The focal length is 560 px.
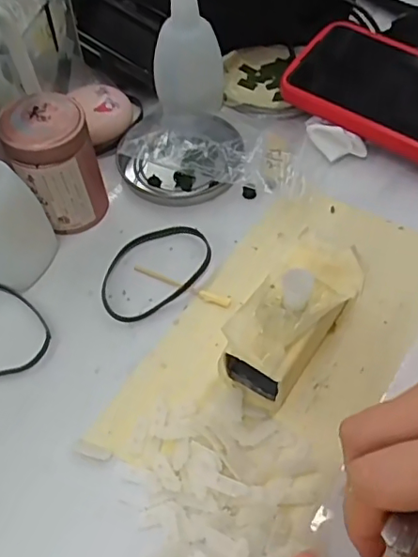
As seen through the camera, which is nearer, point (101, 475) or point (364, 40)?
point (101, 475)

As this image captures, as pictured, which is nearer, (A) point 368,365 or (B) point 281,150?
(A) point 368,365

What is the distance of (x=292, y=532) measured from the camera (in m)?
0.227

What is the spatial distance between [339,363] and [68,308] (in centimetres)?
14.5

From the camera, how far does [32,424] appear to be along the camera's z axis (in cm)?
26.3

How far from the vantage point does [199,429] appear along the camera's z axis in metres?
0.253

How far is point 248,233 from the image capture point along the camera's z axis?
325mm

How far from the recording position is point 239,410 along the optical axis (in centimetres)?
25.9

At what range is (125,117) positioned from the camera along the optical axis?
0.372 m

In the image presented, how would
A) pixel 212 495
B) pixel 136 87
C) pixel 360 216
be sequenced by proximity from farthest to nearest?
pixel 136 87
pixel 360 216
pixel 212 495

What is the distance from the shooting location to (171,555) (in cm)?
22.3

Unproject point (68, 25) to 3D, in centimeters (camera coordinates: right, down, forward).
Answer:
(-9.4, -16.9, 38.6)

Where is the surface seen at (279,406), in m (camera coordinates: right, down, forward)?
(0.034, 0.061, 0.261)

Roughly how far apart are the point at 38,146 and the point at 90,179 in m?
0.041

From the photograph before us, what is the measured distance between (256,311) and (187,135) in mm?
169

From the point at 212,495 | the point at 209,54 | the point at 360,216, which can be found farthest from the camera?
the point at 209,54

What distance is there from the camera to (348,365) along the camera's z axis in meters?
0.274

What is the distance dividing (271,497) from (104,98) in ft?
0.880

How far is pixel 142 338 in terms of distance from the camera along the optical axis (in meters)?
0.289

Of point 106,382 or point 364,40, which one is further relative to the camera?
point 364,40

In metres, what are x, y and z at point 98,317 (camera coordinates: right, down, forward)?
(-0.059, 0.021, 0.296)

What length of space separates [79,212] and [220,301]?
9.7cm

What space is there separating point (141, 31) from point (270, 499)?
0.330 metres
